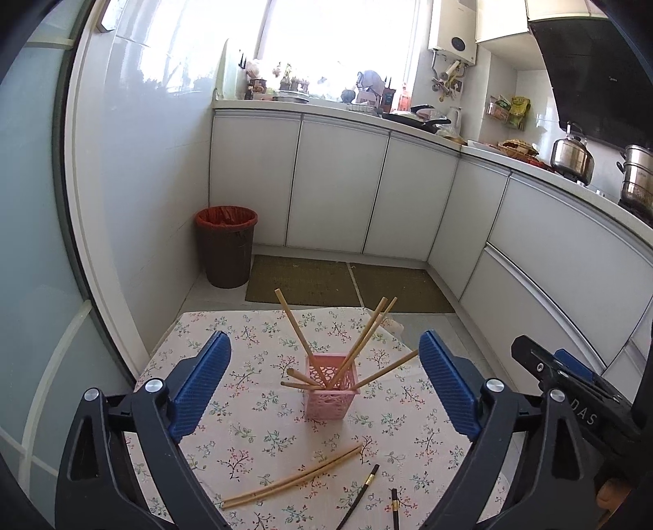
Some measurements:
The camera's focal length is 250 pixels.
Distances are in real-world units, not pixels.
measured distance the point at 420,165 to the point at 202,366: 124.4 cm
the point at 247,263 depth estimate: 104.7 cm
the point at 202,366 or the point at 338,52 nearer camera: The point at 202,366
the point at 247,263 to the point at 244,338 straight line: 60.4 cm
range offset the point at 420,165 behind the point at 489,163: 22.5 cm
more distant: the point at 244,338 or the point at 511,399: The point at 244,338
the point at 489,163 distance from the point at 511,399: 114.5 cm
